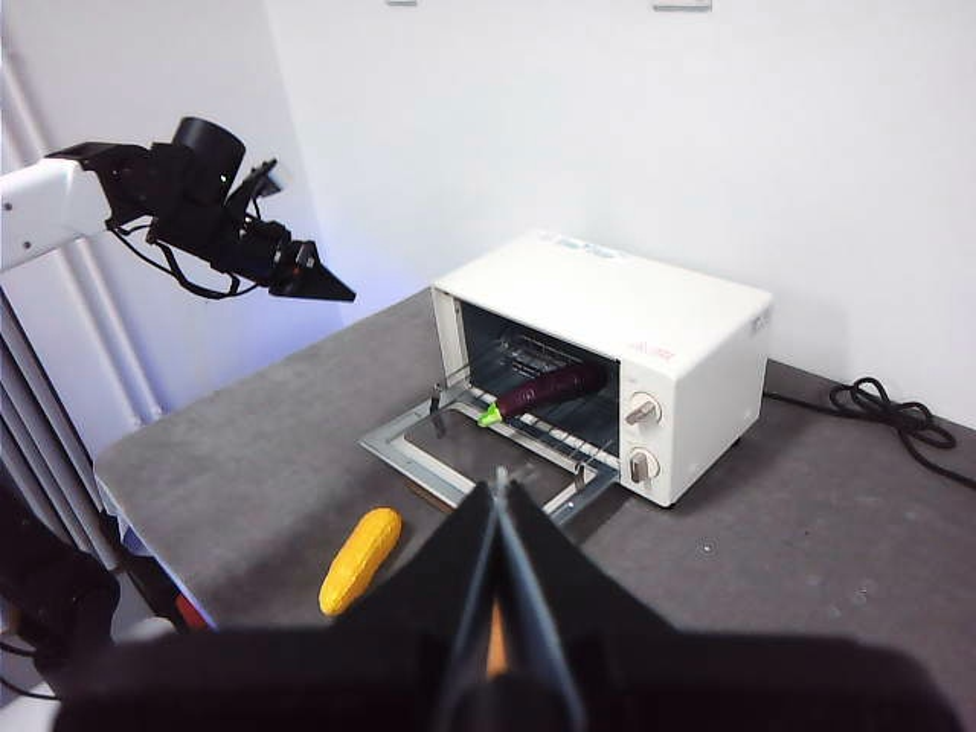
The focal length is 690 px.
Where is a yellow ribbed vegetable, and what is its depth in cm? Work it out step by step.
Pixel: (371, 542)
Edge pixels: (325, 611), (392, 509)
Size in pixels = sqrt((392 - 325)^2 + (611 - 509)^2) = 122 px
Physical size: about 12.8 cm
Distance from the camera = focal length * physical size / size in pixels = 690 * 12.8 / 122 = 72.4 cm
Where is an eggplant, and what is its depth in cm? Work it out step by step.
Pixel: (577, 380)
Edge pixels: (489, 408), (604, 371)
Size in pixels = sqrt((604 - 489)^2 + (408 - 371)^2) = 121 px
Physical size: about 14.9 cm
Distance from the camera = focal length * physical size / size in pixels = 690 * 14.9 / 121 = 85.0 cm
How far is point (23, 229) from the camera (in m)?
0.526
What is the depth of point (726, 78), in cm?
85.7
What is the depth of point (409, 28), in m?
1.197
